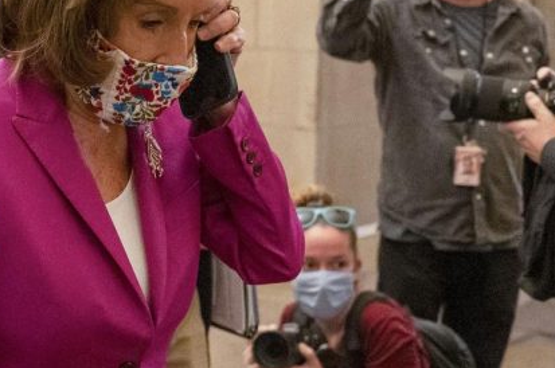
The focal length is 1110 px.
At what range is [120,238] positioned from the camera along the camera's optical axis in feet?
4.98

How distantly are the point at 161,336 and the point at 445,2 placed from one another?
2417mm

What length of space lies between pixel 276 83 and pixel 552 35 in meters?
1.96

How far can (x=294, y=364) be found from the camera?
2617 millimetres

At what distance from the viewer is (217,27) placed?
1.56 meters

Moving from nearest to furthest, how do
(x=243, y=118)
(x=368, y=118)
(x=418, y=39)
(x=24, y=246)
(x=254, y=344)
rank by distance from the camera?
(x=24, y=246), (x=243, y=118), (x=254, y=344), (x=418, y=39), (x=368, y=118)

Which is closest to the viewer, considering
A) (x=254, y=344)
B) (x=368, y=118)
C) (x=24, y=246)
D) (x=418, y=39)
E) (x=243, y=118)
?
(x=24, y=246)

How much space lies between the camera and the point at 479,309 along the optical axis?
3.76 metres

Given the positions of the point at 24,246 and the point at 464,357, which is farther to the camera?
the point at 464,357

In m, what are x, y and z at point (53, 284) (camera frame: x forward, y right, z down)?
(1.41, -0.29, 0.13)

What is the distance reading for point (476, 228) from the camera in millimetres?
3621

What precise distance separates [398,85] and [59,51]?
2.42m

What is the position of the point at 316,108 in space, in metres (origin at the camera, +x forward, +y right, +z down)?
(5.46, 0.19, -0.37)

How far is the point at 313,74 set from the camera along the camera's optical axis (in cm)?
544

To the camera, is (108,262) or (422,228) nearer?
(108,262)

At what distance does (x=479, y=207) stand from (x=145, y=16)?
237 centimetres

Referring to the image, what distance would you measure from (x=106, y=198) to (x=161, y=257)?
11cm

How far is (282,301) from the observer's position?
555 cm

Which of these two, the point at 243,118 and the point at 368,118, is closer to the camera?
the point at 243,118

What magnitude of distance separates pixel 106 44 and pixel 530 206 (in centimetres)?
153

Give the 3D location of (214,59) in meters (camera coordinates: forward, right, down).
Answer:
(1.59, -0.09, -0.18)

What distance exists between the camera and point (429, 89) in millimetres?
3660

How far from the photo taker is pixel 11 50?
1.47 metres
